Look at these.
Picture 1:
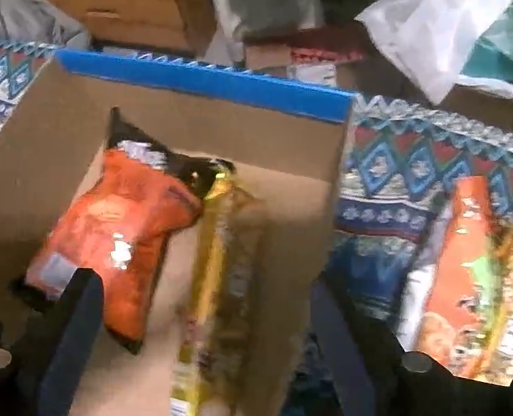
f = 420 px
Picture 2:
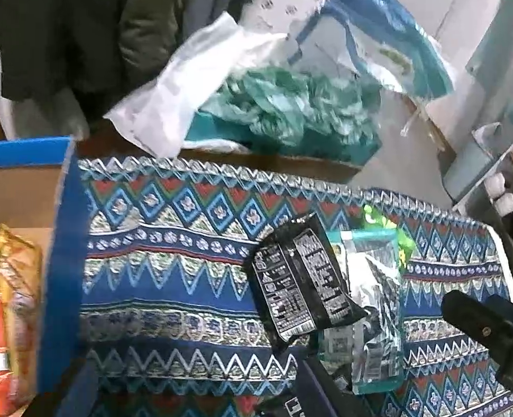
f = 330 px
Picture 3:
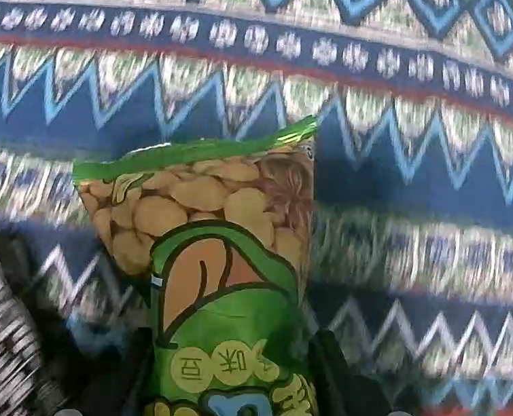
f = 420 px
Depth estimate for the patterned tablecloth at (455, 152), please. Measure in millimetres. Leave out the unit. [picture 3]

158

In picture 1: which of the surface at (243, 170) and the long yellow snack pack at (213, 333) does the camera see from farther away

surface at (243, 170)

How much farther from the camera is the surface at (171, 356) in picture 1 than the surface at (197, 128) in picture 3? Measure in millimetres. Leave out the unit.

128

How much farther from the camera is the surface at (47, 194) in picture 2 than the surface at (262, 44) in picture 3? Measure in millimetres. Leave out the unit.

67

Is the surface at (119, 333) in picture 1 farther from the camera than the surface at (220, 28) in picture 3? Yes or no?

Yes.

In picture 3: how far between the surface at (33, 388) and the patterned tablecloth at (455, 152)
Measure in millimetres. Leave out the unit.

175

